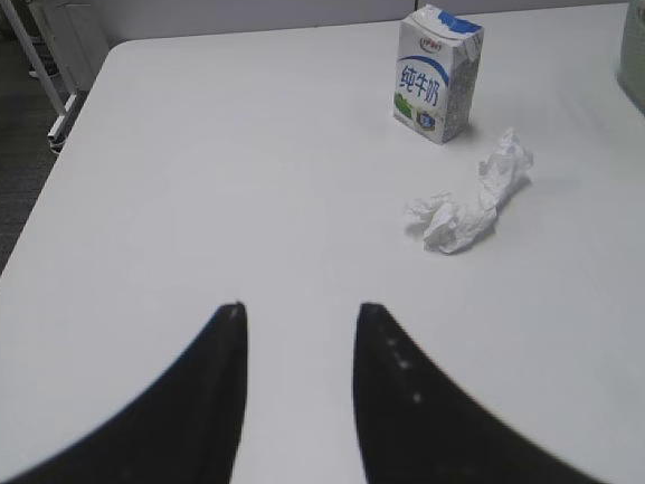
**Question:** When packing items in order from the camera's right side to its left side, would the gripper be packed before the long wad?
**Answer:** No

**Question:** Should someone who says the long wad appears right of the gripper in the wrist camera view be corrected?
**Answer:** No

